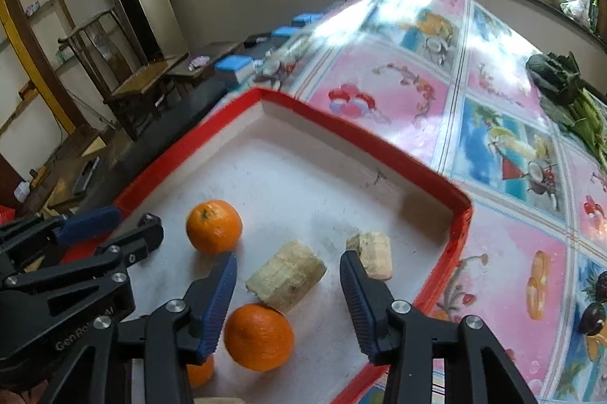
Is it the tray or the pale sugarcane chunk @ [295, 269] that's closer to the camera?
the pale sugarcane chunk
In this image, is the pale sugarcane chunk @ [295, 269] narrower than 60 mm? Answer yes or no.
yes
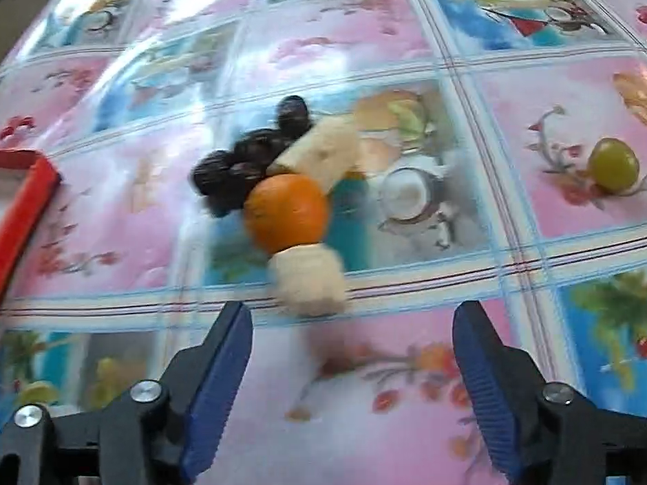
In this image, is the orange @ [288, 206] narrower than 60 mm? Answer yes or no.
yes
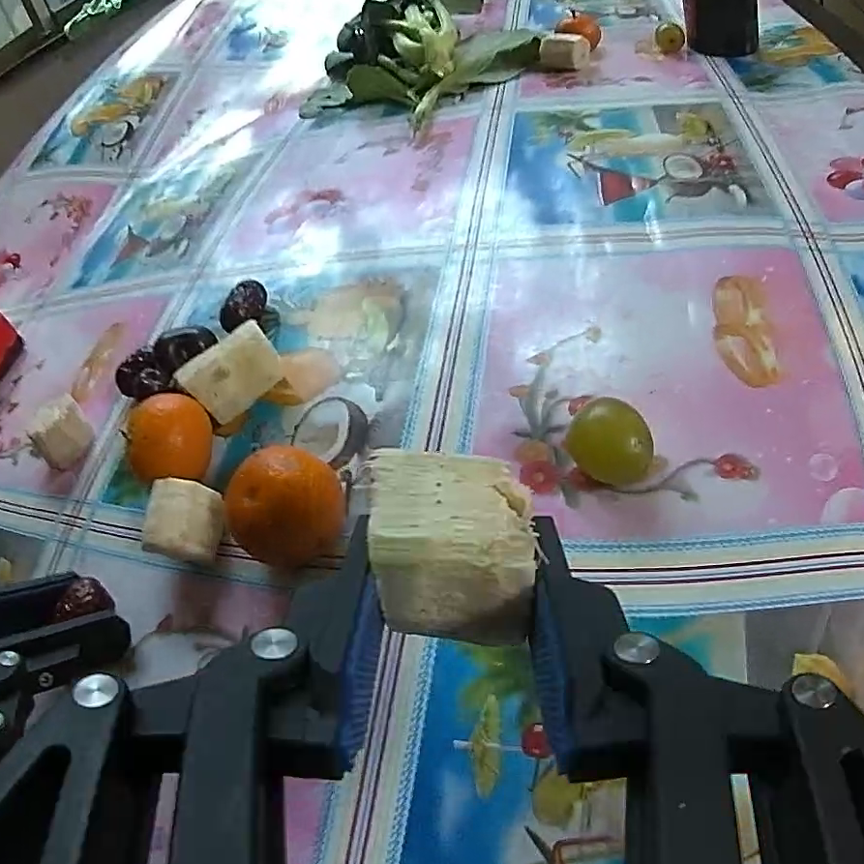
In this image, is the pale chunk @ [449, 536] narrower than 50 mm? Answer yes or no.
yes
